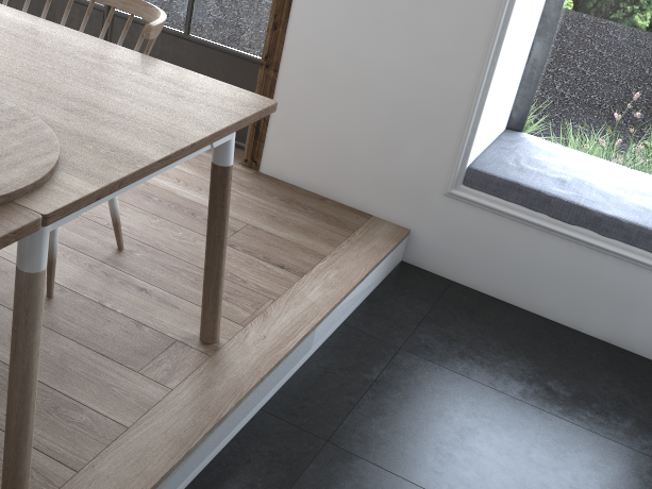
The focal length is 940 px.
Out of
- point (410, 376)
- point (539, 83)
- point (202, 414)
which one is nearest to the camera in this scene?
point (202, 414)

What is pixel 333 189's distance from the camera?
12.4 feet

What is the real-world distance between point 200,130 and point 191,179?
1548 mm

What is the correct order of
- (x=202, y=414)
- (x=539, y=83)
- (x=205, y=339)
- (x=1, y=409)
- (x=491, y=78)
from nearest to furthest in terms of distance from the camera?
(x=1, y=409)
(x=202, y=414)
(x=205, y=339)
(x=491, y=78)
(x=539, y=83)

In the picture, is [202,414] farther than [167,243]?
No

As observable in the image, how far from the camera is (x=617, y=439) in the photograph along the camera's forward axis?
300 cm

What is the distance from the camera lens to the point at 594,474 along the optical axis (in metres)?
2.82

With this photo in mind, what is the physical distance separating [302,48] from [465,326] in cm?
122

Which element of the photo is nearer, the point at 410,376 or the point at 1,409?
the point at 1,409

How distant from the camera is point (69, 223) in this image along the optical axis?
3177 millimetres

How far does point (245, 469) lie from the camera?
2.51 meters

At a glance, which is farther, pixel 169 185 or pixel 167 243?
pixel 169 185

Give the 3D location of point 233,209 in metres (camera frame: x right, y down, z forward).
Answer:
(-0.35, -0.13, 3.53)

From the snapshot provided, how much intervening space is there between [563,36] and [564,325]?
3.79ft

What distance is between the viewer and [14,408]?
193 cm

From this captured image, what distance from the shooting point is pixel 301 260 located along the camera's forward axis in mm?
3289

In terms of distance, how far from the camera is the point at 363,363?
121 inches

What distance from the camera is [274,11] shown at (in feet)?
11.8

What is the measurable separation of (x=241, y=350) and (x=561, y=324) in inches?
54.8

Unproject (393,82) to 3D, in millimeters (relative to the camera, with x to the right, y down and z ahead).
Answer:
(248, -607, 3511)

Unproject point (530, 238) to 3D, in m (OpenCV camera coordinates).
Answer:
(0.75, -0.02, 3.51)

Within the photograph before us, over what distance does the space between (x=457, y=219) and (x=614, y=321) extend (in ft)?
2.19

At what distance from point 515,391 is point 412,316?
1.55 feet
